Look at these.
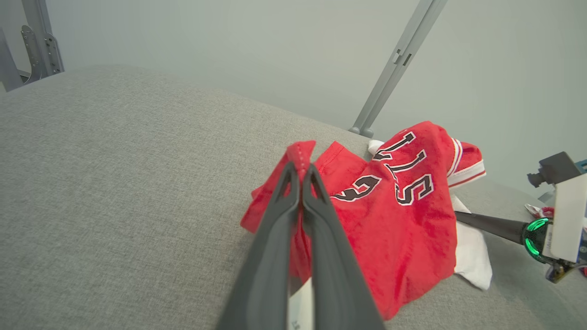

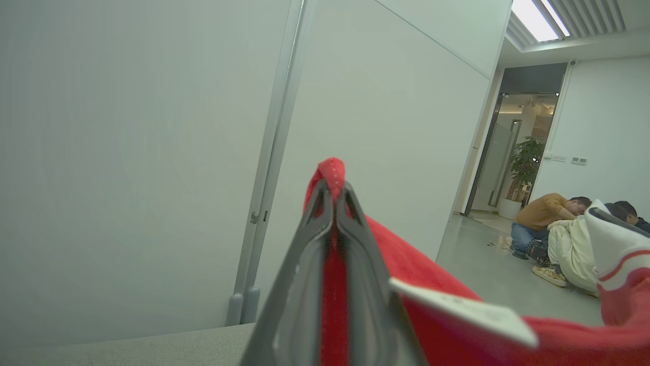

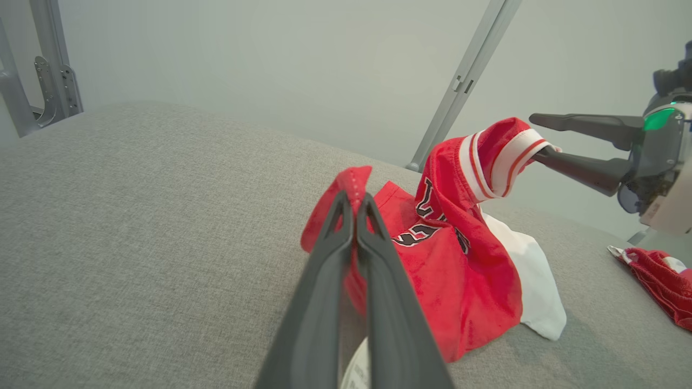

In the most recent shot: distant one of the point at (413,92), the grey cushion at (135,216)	point at (413,92)
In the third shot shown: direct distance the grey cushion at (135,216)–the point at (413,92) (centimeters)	61
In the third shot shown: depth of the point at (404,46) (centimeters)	60
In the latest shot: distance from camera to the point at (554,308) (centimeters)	24
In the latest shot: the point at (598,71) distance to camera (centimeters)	62
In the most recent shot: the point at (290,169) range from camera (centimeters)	32
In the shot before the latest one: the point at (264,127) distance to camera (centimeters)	68
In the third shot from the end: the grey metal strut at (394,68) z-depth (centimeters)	63
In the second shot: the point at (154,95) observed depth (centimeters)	54
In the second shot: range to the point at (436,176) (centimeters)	110
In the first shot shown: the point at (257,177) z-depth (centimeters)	24
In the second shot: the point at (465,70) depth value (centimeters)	105
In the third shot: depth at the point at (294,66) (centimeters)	62
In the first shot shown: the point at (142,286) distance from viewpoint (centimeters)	14
